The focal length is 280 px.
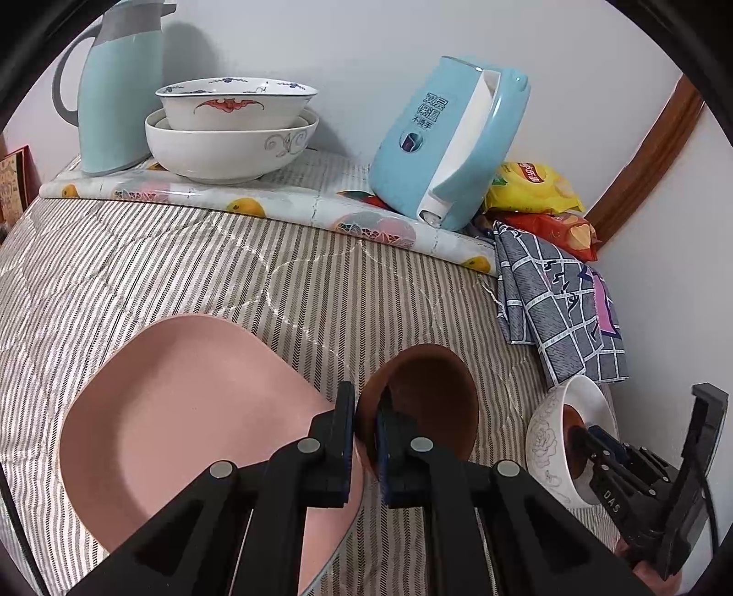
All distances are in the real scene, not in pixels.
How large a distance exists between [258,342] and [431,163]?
0.235m

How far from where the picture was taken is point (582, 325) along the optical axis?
0.948 feet

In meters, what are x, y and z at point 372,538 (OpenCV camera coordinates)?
(0.007, 0.136, 0.137)

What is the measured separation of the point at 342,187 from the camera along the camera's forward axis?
31.4cm

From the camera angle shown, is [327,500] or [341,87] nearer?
[327,500]

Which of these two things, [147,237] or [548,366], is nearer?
[147,237]

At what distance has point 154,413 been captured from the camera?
11.3 centimetres

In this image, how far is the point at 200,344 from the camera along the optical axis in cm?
13.3

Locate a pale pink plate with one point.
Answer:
(183, 413)

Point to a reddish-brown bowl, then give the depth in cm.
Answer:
(426,404), 13.1 cm

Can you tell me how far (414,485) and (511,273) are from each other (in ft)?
0.868

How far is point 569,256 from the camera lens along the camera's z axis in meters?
0.284

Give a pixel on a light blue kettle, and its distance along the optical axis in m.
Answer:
[440, 146], 0.232 m

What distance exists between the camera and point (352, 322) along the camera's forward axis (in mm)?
217

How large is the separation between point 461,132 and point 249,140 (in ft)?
0.615

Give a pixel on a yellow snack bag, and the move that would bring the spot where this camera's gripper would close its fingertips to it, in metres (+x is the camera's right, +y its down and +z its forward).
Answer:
(532,185), offset (0.245, -0.227, 0.188)

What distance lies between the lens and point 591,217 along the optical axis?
17.06 inches

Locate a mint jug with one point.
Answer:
[119, 86]

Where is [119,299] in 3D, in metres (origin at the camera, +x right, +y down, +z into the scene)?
(-0.187, -0.015, 0.157)

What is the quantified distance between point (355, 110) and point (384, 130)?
0.053 m

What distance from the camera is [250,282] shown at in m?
0.205

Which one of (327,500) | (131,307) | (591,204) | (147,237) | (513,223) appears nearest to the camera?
(327,500)
